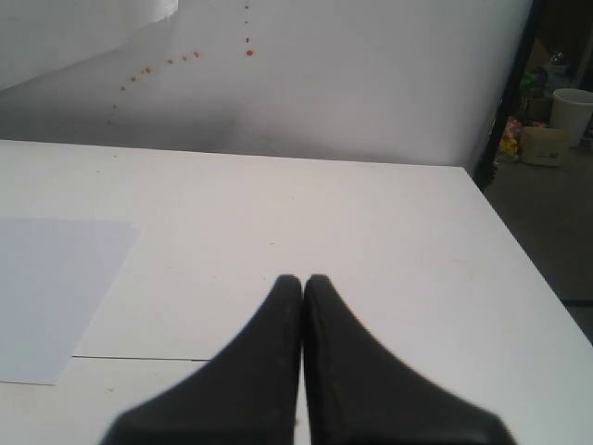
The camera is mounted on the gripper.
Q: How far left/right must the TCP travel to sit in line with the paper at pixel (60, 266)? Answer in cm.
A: left by 23.1 centimeters
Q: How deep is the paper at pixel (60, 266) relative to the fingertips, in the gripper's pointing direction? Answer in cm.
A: 30.7 centimeters
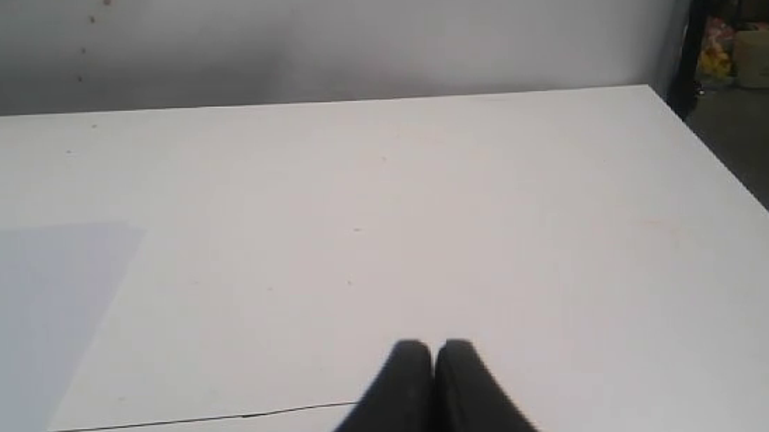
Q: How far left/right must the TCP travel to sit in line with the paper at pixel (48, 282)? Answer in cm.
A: left by 23.5 centimeters
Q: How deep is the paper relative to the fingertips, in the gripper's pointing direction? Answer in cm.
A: 30.5 centimeters
